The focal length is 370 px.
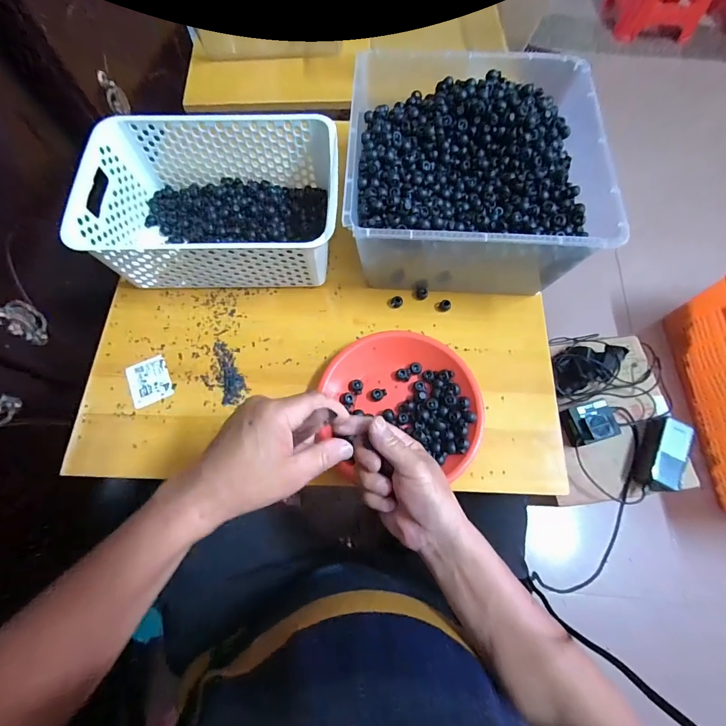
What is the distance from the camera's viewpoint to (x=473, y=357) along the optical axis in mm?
486

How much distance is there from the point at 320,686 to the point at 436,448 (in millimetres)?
241

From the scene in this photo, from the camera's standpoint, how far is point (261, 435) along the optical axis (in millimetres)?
280

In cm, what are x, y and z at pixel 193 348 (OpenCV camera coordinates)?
(-22.5, -1.9, 49.3)

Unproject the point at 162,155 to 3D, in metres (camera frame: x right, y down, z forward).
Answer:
(-0.285, -0.296, 0.529)

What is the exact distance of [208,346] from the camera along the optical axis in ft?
1.621

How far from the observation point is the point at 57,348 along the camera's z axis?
20.48 inches

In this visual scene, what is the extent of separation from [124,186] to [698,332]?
1.265m

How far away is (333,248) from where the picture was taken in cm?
54.9

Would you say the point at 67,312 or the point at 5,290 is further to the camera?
the point at 67,312

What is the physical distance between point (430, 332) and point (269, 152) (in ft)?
1.111

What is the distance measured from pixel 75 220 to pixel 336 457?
41.7cm

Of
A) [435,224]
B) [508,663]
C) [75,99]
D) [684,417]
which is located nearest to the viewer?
[508,663]

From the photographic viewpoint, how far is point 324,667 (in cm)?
30.9

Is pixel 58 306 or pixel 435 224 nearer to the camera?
pixel 435 224

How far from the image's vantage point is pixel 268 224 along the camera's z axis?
52.5cm

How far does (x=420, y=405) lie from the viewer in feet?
1.487

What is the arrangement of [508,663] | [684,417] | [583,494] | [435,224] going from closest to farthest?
[508,663] < [435,224] < [583,494] < [684,417]

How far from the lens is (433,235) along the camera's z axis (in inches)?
15.32

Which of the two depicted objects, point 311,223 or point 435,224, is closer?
point 435,224

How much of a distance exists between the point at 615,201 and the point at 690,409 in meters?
0.869

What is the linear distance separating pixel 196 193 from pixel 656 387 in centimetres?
90.1

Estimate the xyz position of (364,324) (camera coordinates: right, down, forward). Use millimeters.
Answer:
(3, -53, 507)
